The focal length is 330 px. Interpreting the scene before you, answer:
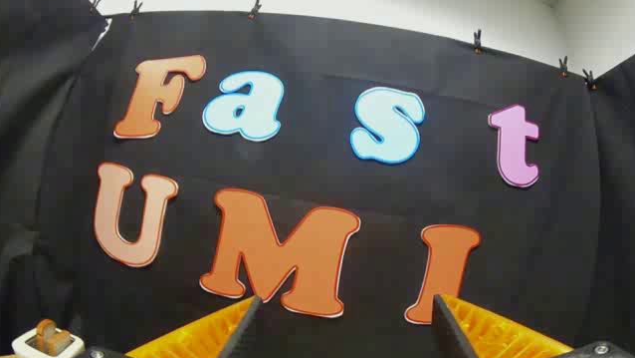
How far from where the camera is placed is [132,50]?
0.932m

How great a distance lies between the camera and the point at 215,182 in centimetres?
78.4

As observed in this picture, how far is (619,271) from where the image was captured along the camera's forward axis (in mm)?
595

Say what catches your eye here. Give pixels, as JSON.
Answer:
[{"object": "white toaster", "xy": [45, 349]}]

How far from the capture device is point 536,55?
158.3 cm

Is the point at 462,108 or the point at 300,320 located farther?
the point at 462,108

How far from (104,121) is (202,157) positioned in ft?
1.323

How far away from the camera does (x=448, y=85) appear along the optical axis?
2.766 ft

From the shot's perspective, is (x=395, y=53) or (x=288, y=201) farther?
(x=395, y=53)

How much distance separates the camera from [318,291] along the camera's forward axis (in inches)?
27.82

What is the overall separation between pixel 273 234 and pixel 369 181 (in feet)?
0.878

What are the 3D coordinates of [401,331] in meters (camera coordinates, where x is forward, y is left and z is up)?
(0.677, -0.188, -0.417)

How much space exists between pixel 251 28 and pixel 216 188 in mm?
610

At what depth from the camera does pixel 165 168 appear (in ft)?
2.632

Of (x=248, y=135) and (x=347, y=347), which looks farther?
(x=248, y=135)

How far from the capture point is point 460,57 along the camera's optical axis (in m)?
0.883

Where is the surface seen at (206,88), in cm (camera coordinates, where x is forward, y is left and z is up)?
(87.1, 32.5, 29.3)

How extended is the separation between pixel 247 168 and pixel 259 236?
0.193 metres
